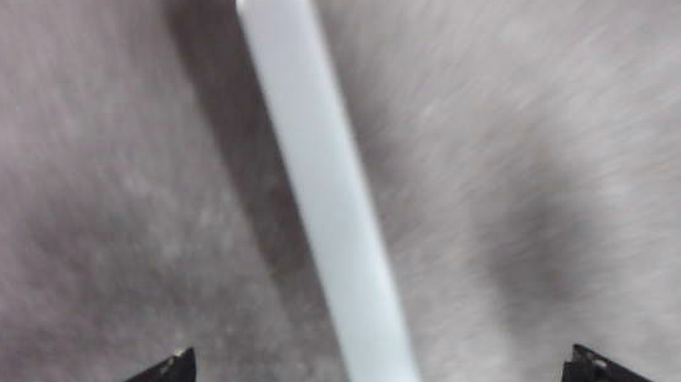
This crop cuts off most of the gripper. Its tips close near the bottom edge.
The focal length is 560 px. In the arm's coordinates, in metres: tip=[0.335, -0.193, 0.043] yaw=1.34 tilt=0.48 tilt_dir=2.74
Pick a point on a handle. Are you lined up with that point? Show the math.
Handle: pixel (342, 264)
Spot straight below the gripper: (373, 357)
Offset right in the image ≈ -0.010 m
Offset up in the image ≈ 0.028 m
Image right, in the arm's axes = (cos(yaw), sin(yaw)) = (cos(1.34), sin(1.34)) = (0.229, 0.973)
Image up, in the arm's axes = (-sin(yaw), cos(yaw)) = (-0.973, 0.229)
Move = offset right * image right + offset up * image up = -0.010 * (0.229, 0.973) + 0.028 * (-0.973, 0.229) = (-0.030, -0.003) m
New position = tip + move = (0.335, -0.193) + (-0.030, -0.003) = (0.305, -0.196) m
Length of the move = sqrt((-0.030)^2 + (-0.003)^2) = 0.030 m
Lined up (within 0.02 m)? 0.030 >= 0.02, so no
